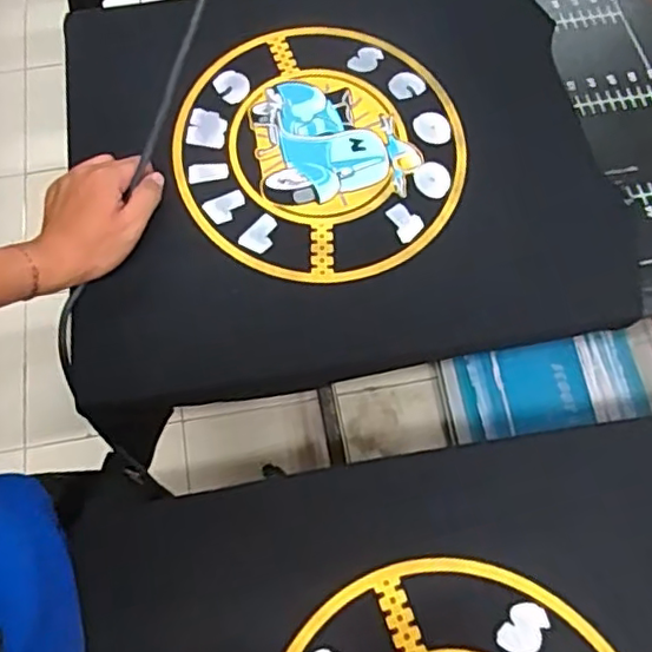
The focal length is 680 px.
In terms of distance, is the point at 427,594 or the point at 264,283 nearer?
the point at 427,594

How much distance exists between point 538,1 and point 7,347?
1242mm

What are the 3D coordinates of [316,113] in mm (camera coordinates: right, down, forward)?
(-9, -201, 617)

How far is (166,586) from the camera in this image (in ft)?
1.721

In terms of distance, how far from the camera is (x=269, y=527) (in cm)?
52.6

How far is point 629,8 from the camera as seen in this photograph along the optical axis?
0.678 meters

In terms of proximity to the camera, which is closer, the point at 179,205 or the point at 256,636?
the point at 256,636

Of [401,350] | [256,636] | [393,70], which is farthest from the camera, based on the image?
[393,70]

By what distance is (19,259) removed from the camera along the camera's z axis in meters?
0.492

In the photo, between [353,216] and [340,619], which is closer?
[340,619]

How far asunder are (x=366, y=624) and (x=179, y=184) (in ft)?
1.204

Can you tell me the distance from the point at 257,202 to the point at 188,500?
246 mm

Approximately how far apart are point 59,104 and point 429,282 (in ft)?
4.911

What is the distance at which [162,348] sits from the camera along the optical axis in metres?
0.557

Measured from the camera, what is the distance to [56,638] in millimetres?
437

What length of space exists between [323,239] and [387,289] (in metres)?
0.069

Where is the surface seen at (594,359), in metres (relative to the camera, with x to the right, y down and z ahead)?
(0.533, 0.050, 1.457)

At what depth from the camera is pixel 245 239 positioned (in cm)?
58.0

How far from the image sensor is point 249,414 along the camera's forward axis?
143.7 cm

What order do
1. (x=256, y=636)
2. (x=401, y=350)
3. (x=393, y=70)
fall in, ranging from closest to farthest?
(x=256, y=636)
(x=401, y=350)
(x=393, y=70)

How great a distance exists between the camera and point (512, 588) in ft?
1.703

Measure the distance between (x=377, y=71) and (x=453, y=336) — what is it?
270 mm

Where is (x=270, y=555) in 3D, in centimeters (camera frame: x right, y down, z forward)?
(-4.2, 15.6, 52.1)
